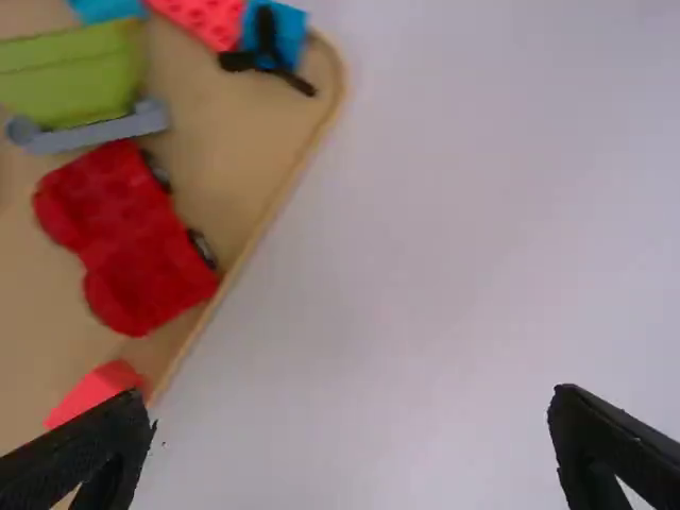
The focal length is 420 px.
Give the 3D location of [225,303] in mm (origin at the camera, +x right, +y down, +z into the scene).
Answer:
(-70, 25, 236)

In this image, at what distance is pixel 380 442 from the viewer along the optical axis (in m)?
0.24

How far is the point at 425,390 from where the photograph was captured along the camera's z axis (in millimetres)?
246

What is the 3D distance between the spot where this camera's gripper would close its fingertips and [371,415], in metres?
0.16

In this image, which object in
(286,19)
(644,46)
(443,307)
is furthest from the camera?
(644,46)

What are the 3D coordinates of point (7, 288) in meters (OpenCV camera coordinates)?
(-0.184, 0.016, 0.221)

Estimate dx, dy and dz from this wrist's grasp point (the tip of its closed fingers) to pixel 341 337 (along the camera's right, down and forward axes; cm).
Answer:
(-0.5, 1.1, 14.7)

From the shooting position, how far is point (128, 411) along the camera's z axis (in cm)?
8.6

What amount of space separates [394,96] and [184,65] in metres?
0.12

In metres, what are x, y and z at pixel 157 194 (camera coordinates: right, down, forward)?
(-0.096, -0.032, 0.207)

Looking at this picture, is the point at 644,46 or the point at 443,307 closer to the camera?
the point at 443,307

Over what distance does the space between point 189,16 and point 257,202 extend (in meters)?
0.11

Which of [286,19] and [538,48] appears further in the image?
[538,48]

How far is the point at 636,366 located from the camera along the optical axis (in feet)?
0.86

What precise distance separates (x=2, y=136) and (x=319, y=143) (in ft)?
0.57

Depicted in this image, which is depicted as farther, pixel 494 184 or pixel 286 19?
pixel 494 184

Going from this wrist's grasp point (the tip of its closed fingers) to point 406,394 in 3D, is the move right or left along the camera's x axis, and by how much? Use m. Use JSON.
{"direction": "right", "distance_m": 0.033}

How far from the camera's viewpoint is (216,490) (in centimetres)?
23.0

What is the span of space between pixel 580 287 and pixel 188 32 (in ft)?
0.93

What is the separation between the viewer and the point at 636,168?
0.890ft

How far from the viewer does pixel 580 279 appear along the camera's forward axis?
26.2 centimetres

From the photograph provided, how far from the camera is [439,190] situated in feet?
0.83

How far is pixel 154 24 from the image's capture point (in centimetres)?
23.4

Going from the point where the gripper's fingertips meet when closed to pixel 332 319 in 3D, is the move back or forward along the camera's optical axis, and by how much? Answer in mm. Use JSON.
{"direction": "forward", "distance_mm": 147}

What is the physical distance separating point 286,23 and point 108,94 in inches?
3.67

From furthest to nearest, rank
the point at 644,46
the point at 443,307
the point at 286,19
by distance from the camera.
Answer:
the point at 644,46, the point at 443,307, the point at 286,19

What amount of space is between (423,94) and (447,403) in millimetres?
189
